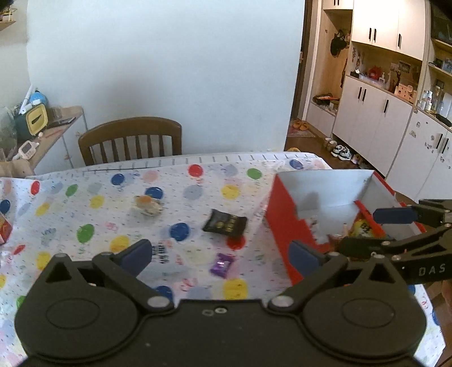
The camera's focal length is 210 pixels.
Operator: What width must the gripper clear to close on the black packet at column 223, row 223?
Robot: 41 millimeters.
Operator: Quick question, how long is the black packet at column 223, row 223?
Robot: 71 millimeters.
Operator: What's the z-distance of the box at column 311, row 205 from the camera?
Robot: 446 millimeters.
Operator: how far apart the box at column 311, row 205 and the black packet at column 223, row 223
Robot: 211 millimeters.
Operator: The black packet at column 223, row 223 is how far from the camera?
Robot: 385 millimeters.
